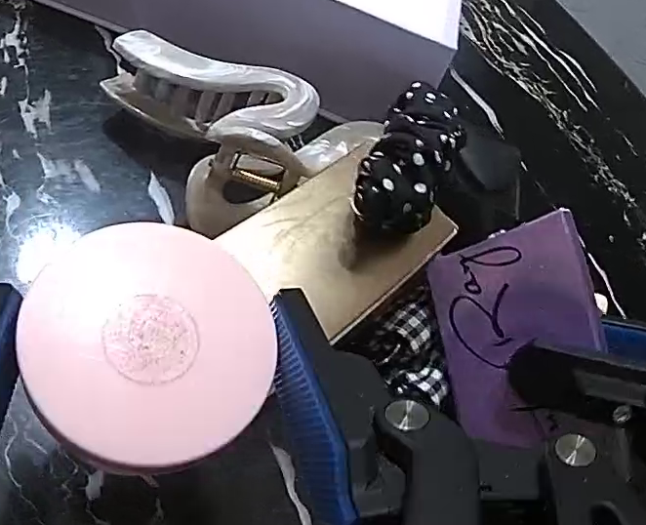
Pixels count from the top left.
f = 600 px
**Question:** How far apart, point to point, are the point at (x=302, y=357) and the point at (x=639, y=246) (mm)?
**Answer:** 260 mm.

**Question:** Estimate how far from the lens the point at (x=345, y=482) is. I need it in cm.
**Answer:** 8.0 cm.

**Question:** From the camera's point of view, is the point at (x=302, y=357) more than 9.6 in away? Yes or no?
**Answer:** No.

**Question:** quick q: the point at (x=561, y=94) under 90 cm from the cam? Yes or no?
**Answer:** Yes.

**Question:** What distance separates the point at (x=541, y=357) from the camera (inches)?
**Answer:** 6.4 in.

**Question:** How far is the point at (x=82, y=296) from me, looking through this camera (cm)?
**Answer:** 10.4 cm.

